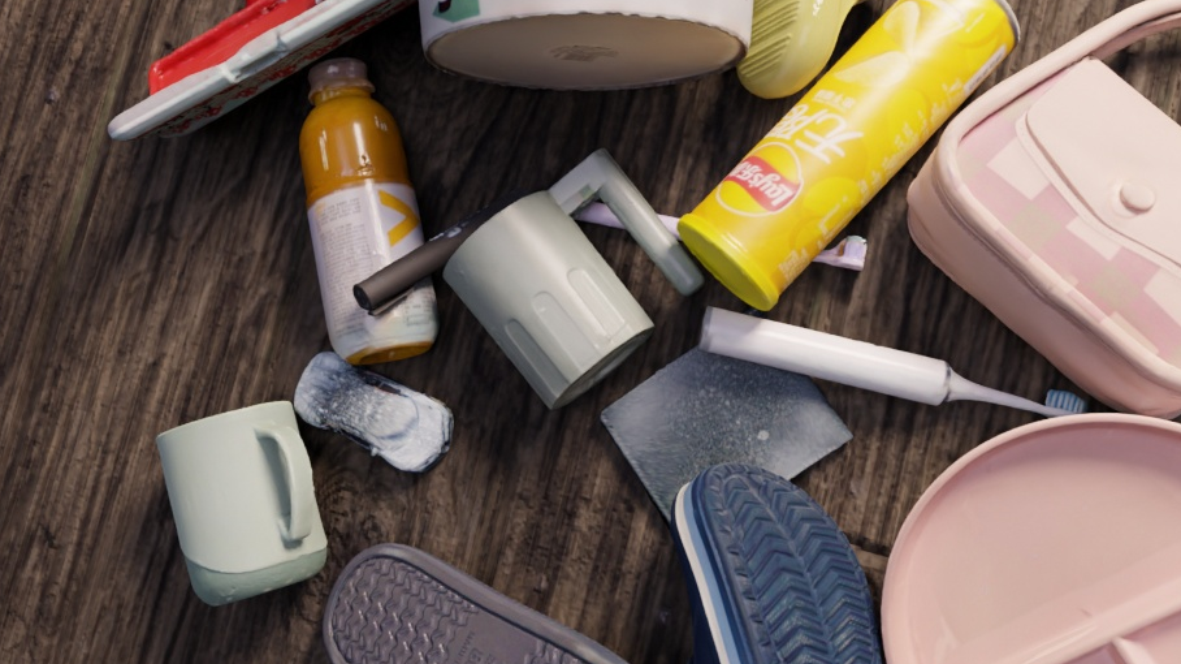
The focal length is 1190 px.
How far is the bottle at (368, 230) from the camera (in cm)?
74.2
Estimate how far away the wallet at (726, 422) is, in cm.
70.6
